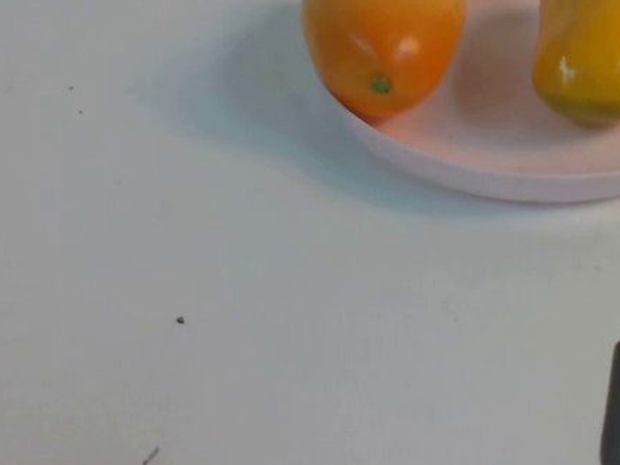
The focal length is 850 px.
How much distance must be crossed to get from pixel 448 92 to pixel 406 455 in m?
0.18

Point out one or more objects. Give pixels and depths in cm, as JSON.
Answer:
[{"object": "pink plate", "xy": [526, 161], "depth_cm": 33.9}]

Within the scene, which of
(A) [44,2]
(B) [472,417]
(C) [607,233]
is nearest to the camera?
(B) [472,417]

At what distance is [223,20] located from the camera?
43.2 centimetres

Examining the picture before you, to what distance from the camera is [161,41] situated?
0.42 metres

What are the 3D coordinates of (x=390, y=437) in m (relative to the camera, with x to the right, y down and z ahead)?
(0.024, 0.060, 0.251)

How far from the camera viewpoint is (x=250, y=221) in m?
0.32

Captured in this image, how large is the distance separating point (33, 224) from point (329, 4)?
138 millimetres

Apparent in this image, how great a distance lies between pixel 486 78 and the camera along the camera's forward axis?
38.1 cm

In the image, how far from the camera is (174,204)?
1.077ft

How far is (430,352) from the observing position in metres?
0.27

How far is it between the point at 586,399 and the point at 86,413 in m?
0.15

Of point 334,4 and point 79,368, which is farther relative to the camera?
point 334,4

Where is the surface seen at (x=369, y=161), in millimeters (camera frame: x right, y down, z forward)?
(24, -29, 344)

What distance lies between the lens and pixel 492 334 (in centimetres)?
27.7

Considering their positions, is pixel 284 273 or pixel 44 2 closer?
pixel 284 273

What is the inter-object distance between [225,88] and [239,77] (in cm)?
1.1

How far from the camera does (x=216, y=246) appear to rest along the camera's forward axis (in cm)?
31.1
